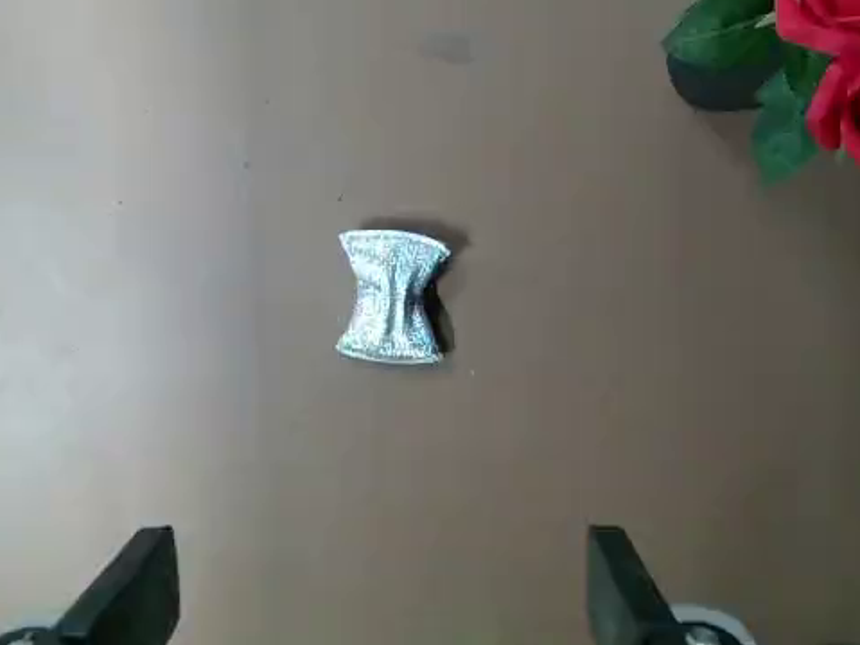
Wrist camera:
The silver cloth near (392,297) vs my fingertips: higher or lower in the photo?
higher
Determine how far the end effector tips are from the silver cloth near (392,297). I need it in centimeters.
44.3 centimeters
